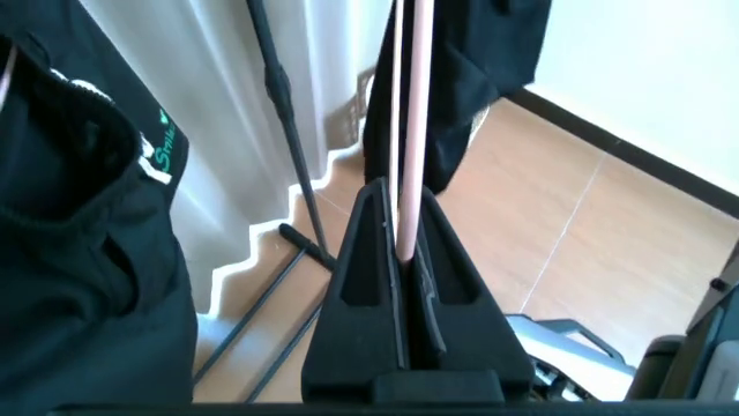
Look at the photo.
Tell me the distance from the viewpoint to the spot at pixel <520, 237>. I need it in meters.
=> It's 1.259 meters away.
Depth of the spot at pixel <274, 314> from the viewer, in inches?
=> Estimated at 44.6 inches.
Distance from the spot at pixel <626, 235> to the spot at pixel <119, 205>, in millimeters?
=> It comes to 1447 millimeters.
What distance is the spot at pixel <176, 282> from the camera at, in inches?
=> 17.2 inches.
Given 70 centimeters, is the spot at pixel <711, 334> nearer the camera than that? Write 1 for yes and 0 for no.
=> 1
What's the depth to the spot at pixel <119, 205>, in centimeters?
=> The depth is 30.5 centimeters.
